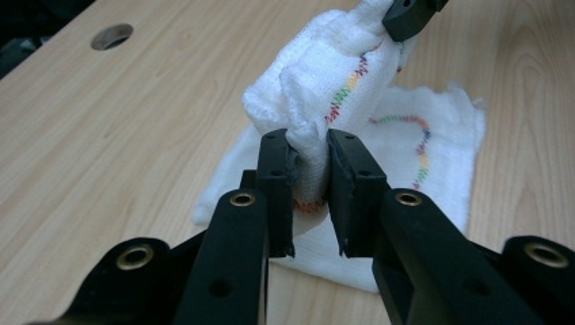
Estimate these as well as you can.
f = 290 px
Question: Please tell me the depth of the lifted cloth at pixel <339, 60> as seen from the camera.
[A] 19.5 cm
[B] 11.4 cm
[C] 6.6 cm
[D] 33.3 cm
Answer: [B] 11.4 cm

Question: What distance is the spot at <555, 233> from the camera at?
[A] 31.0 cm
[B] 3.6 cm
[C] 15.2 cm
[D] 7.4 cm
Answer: [C] 15.2 cm

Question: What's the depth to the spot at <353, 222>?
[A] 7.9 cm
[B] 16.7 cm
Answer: [A] 7.9 cm

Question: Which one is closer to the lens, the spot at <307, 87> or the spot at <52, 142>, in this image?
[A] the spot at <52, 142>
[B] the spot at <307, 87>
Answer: [B] the spot at <307, 87>

